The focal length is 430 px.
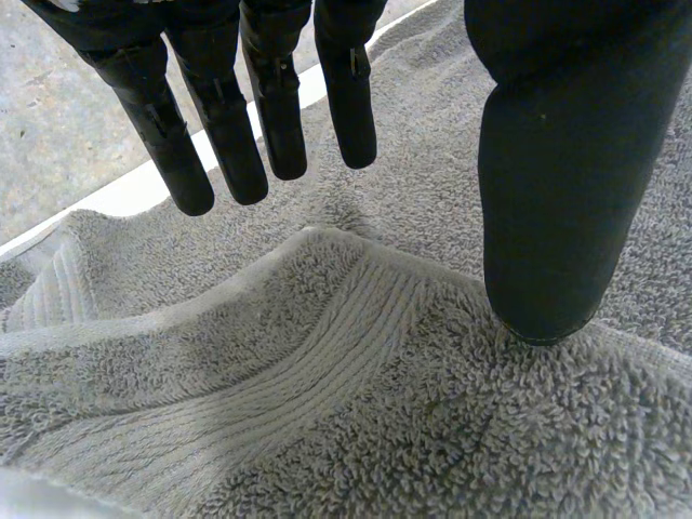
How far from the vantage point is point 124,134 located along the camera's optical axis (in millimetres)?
581

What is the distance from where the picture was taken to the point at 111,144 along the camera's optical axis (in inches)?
22.67

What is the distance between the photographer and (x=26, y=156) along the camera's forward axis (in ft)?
1.73

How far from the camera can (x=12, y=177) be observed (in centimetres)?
52.4

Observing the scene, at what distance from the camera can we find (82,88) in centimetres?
54.0

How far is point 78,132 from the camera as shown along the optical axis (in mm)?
550

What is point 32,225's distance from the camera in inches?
21.58

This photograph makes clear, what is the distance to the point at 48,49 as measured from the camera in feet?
1.67

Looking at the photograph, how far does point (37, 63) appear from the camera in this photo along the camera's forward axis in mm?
508

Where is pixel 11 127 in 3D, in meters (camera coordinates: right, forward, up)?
(-0.407, 0.510, 0.165)
